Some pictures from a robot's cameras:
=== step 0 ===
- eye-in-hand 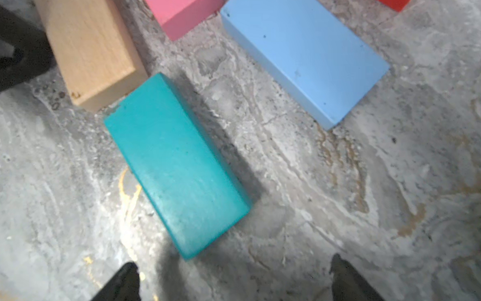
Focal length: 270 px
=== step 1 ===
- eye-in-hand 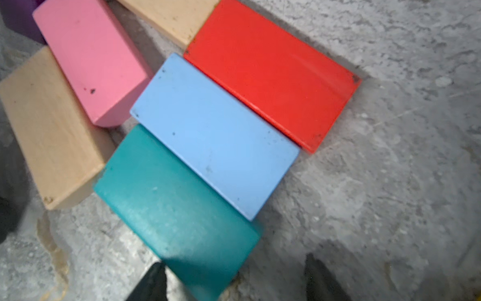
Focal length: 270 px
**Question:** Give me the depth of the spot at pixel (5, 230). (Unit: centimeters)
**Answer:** 11.6 cm

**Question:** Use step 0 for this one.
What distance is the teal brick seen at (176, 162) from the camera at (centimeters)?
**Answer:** 9.8 cm

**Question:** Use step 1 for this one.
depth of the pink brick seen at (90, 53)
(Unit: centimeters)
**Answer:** 10.8 cm

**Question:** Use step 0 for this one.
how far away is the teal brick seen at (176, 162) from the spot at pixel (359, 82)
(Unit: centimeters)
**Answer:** 7.0 cm

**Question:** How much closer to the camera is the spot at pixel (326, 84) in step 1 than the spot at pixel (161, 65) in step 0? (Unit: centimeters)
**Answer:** 2.5 cm

